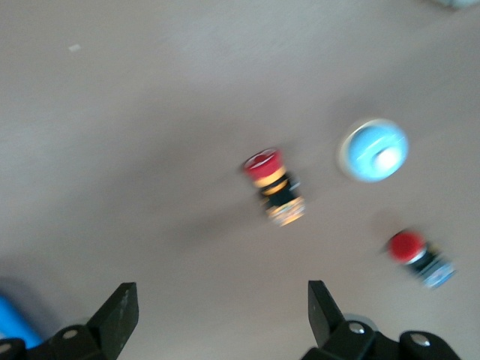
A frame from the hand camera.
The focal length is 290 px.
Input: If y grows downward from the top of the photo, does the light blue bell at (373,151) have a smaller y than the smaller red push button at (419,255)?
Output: yes
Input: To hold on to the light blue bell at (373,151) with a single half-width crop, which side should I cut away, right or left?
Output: left
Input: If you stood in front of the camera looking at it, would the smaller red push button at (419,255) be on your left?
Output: yes
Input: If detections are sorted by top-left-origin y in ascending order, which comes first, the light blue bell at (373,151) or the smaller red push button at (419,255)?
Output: the light blue bell
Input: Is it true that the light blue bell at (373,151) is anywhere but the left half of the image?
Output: yes
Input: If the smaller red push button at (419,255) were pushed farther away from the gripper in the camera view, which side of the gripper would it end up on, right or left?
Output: right
